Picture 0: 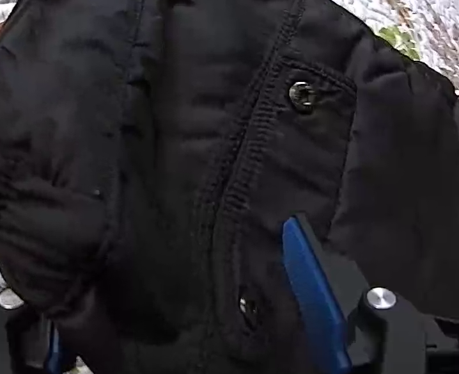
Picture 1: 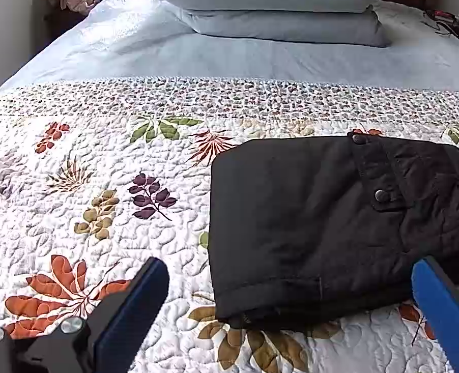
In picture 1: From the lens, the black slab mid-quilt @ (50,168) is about 17.3 in away.
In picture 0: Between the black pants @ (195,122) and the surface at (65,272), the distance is 2.5 in.
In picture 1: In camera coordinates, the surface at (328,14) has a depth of 31.0 in.
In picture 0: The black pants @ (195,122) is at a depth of 5.1 in.
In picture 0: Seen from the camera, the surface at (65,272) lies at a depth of 3.7 in.
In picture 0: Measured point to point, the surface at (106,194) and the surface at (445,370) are 3.8 in apart.
